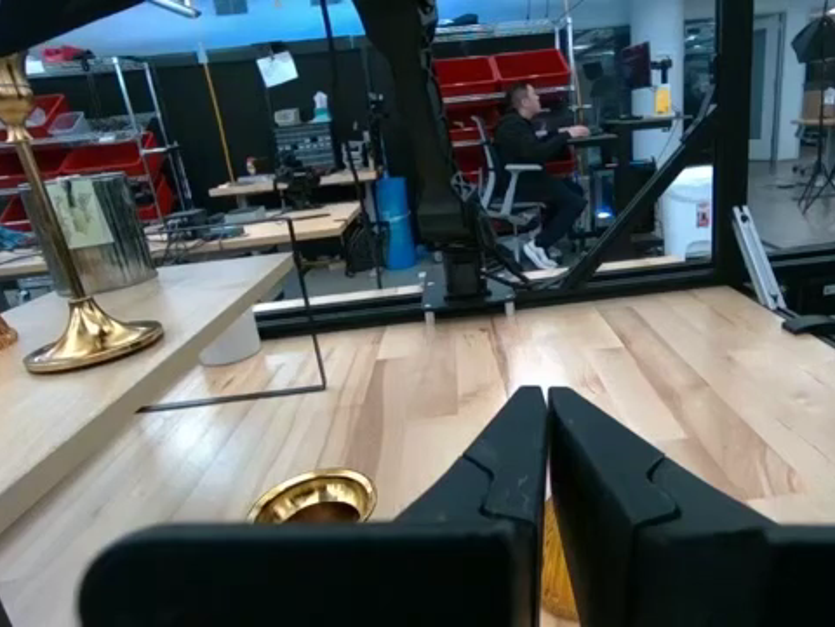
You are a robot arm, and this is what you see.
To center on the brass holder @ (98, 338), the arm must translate left.
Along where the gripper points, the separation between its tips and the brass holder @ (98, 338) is 19.6 cm.
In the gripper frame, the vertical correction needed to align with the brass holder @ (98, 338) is 6.3 cm down.
